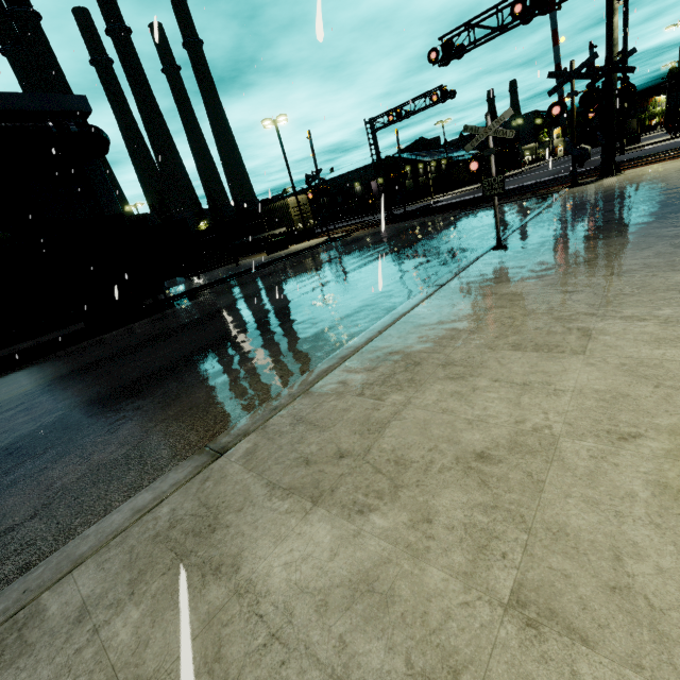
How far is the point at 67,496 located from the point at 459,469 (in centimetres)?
414

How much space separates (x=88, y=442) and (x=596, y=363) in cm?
626

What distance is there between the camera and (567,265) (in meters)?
5.75

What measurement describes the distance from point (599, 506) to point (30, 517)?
16.5 feet

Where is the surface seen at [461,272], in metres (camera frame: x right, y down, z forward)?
(2.54, -1.41, 7.10)

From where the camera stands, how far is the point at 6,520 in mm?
3615

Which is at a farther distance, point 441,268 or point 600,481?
point 441,268

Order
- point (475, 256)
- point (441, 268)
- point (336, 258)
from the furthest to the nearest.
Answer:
point (336, 258) → point (441, 268) → point (475, 256)

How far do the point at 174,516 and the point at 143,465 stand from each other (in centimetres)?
161

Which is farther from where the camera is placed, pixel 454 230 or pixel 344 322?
pixel 454 230

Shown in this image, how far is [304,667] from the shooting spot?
1.52 m

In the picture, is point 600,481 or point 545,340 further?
point 545,340

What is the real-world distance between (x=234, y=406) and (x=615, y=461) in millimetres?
4103

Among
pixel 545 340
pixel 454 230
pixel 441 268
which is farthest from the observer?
pixel 454 230

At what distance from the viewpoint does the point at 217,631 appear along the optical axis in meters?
1.76

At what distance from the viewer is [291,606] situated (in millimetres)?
1780

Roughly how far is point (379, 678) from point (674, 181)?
598 inches

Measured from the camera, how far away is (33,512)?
3.62m

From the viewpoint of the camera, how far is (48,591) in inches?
89.6

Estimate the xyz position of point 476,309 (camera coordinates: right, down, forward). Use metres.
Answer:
(1.99, -0.44, 4.96)

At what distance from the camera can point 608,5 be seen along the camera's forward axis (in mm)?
14141

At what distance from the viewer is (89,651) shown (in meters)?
1.83

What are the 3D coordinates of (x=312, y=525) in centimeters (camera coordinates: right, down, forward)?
(-18, 121, 221)
